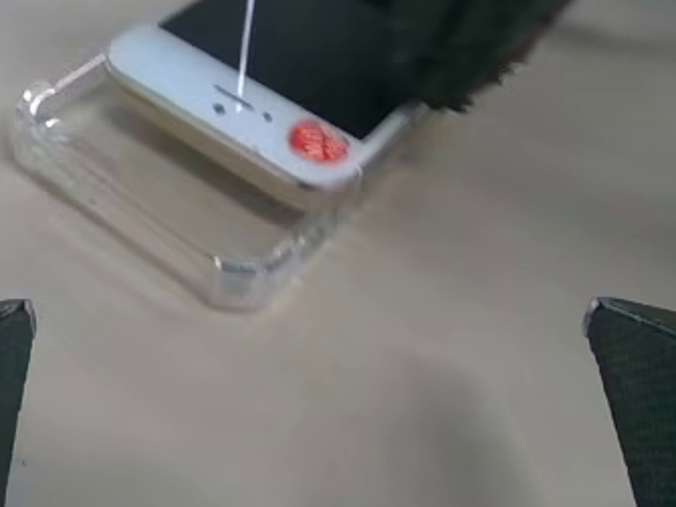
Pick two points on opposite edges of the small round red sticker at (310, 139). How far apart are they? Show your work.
True size ≈ 1.1 cm
Edge pixels: (292, 128), (339, 159)
Size in the image = √((339 − 292)² + (159 − 128)²) = 56 px
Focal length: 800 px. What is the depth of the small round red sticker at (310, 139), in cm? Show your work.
Depth = focal length × true size / size in the image = 800 × 1.1 / 56 = 15.7 cm
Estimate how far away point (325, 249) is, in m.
0.151
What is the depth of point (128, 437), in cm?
12.1
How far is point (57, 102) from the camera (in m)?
0.166
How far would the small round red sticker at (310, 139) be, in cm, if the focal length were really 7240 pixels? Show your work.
Depth = focal length × true size / size in the image = 7240 × 1.1 / 56 = 142.2 cm
